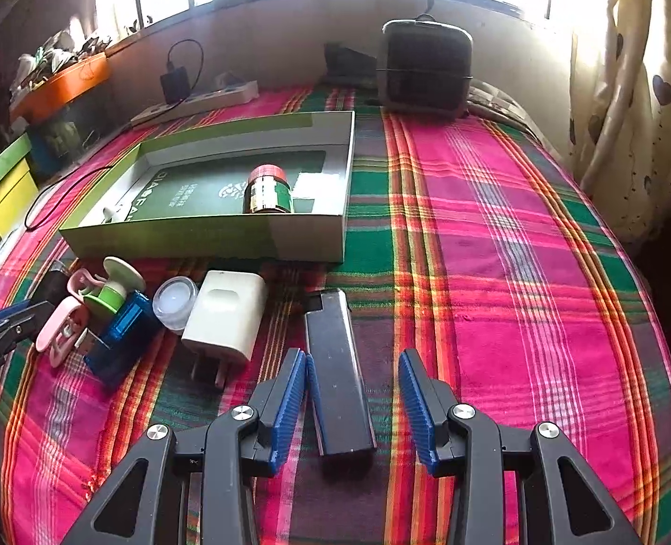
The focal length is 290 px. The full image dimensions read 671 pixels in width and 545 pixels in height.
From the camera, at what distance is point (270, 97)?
417mm

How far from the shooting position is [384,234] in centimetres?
17.9

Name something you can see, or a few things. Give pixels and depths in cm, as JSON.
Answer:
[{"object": "shallow box", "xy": [304, 245], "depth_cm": 15.6}, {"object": "red-capped bottle", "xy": [266, 191], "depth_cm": 15.9}, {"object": "plaid cloth", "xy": [517, 250], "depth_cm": 16.7}]

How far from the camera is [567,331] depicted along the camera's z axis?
125 millimetres

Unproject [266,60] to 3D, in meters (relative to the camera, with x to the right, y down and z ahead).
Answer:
(-0.136, -0.401, 0.435)

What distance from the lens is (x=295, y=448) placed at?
10.2 centimetres

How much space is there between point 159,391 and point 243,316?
0.06 metres

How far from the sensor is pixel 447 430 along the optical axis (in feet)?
0.23

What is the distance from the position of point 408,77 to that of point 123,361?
0.38 m

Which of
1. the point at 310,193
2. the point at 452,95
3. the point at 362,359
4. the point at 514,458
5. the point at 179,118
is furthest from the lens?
the point at 179,118

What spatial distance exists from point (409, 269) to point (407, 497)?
11.7cm

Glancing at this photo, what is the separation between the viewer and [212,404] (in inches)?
4.51

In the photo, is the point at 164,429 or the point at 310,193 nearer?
the point at 164,429

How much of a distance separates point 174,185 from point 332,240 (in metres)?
0.18

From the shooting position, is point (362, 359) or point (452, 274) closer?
point (362, 359)

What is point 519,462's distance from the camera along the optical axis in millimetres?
57

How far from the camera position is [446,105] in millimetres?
301

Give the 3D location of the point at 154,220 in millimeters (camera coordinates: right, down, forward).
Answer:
(-108, -32, 148)
